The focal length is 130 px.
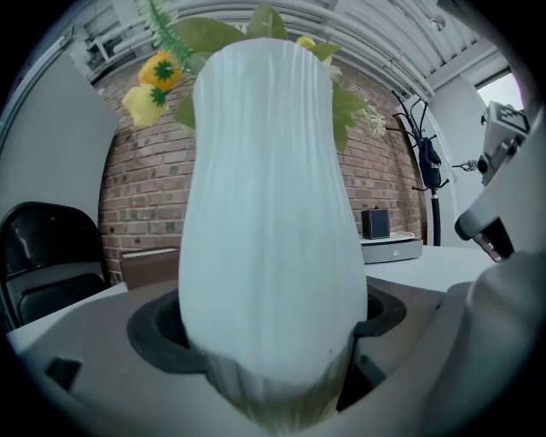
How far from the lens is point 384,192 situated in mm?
649

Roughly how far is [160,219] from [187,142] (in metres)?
0.353

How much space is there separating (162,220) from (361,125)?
4.042 feet

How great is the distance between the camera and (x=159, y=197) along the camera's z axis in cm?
43.0

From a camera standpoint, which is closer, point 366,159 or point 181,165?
point 181,165

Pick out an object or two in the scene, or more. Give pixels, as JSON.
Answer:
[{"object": "white ribbed vase", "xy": [268, 223]}]

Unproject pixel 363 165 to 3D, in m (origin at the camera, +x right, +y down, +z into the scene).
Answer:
(0.523, -0.300, 0.627)

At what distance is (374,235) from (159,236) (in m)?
0.863

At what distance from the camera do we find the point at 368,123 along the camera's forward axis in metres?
0.676

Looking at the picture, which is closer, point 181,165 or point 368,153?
point 181,165

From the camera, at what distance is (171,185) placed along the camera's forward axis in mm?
443

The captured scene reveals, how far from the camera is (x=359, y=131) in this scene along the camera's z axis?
0.647 metres

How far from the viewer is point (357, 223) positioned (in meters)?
0.589

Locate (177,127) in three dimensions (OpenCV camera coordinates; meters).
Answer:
(-0.454, -0.423, 0.452)

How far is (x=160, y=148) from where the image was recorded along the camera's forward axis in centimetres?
43.5

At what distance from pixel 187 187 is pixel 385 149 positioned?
1.225 m

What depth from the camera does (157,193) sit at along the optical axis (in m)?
0.428

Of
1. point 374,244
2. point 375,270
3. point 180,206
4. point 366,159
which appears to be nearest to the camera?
point 375,270
